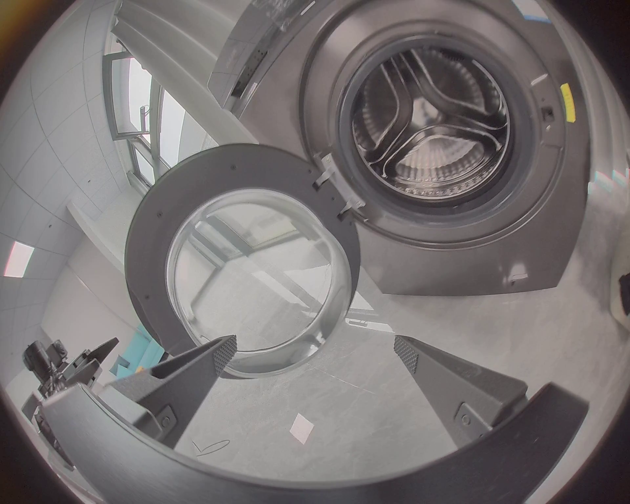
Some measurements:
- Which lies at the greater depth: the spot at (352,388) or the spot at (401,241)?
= spot at (352,388)
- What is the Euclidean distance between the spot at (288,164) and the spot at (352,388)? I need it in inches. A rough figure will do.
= 26
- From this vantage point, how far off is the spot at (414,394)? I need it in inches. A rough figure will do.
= 13
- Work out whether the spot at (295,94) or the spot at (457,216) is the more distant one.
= spot at (457,216)
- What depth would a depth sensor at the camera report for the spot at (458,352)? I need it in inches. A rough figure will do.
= 13
